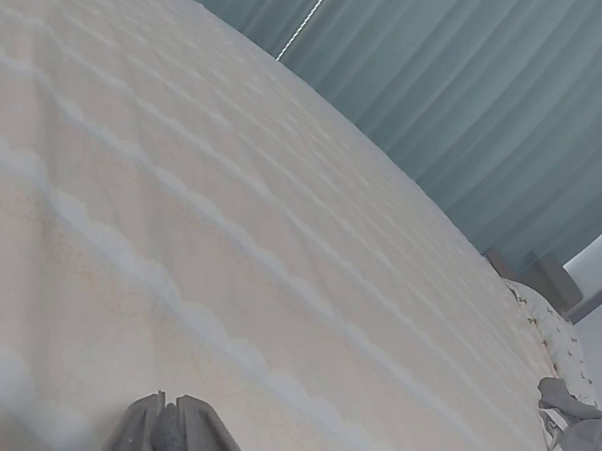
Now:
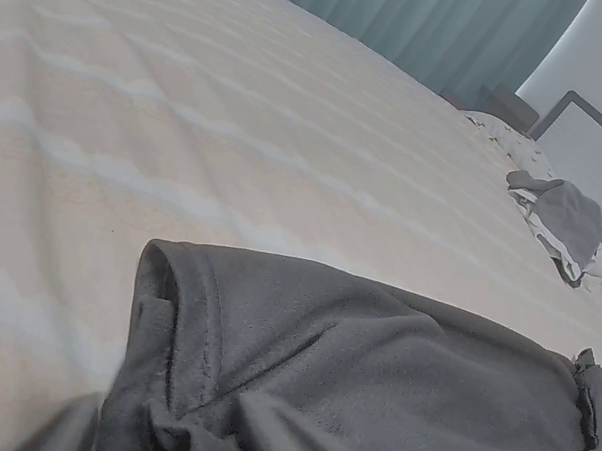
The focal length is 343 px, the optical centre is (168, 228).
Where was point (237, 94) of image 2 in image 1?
[207, 356]
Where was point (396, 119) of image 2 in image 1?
[445, 333]
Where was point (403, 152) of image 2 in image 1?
[442, 412]
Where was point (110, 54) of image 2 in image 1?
out of view
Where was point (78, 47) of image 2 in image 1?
out of view
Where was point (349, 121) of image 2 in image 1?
[385, 370]
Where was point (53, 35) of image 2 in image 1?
out of view
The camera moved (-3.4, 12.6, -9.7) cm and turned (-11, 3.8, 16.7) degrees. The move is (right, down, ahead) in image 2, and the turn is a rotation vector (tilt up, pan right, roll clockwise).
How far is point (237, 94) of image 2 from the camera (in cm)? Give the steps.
Same point in image 1: (207, 356)
Lens distortion: too large to triangulate
Depth by eye ≈ 25.2 cm
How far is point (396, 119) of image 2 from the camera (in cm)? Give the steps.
Same point in image 1: (445, 333)
Lens distortion: too large to triangulate
Depth by eye ≈ 43.4 cm
